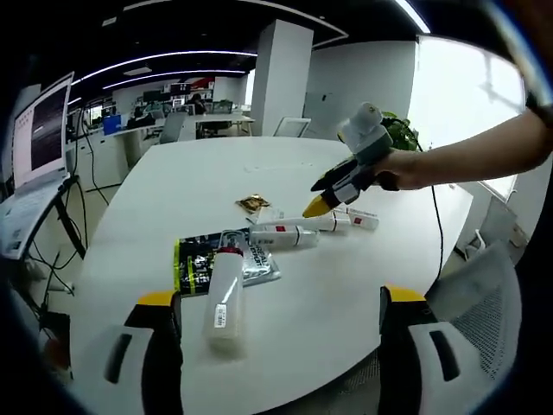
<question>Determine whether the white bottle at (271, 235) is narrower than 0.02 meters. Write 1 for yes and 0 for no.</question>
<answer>0</answer>
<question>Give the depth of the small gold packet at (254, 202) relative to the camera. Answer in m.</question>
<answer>0.431 meters</answer>
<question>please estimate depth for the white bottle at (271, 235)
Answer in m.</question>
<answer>0.296 meters</answer>
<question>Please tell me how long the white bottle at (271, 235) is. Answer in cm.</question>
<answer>11.8 centimeters</answer>
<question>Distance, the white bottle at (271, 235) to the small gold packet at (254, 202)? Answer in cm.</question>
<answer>15.4 centimeters</answer>
